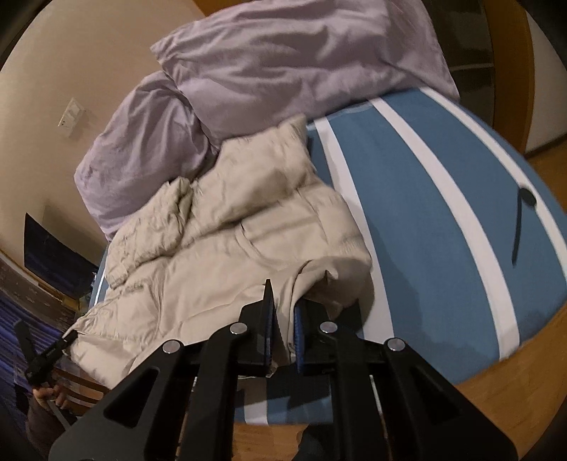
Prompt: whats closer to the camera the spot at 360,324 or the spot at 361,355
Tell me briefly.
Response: The spot at 361,355 is closest.

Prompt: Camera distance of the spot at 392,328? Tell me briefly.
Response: It's about 169 mm away.

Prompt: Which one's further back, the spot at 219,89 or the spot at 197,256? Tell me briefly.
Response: The spot at 219,89 is more distant.

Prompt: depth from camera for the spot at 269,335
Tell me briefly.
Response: Somewhere near 76 mm.

